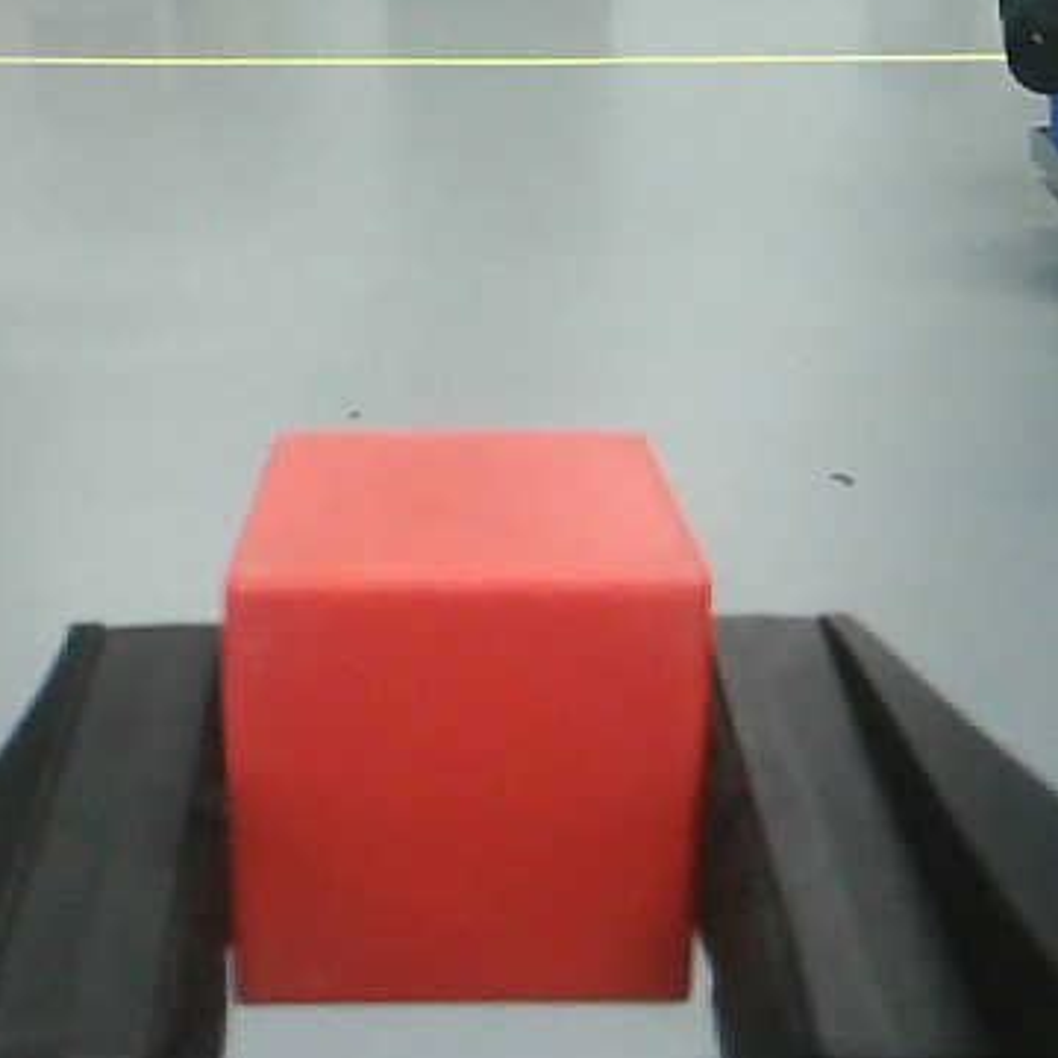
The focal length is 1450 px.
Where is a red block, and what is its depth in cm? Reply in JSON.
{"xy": [468, 636], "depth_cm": 9.7}
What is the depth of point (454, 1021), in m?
1.22
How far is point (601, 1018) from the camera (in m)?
1.22
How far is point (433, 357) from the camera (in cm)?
231.6
